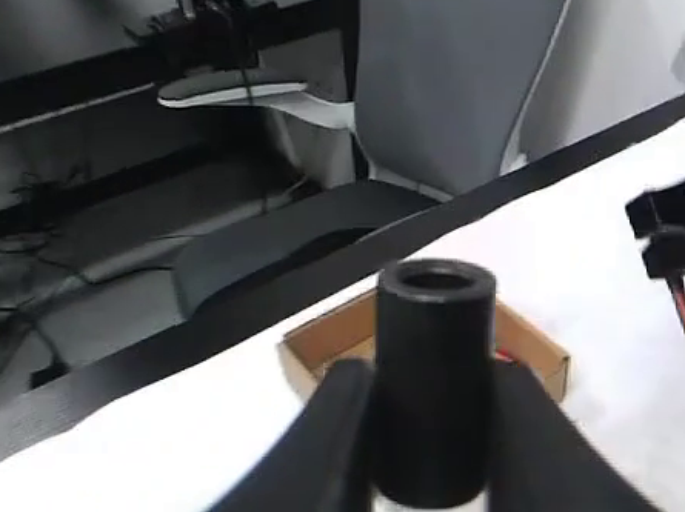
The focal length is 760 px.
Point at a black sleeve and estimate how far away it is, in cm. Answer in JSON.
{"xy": [434, 377], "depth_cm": 10.6}
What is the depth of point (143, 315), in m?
1.758
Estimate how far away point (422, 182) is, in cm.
127.1
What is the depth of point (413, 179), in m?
1.296
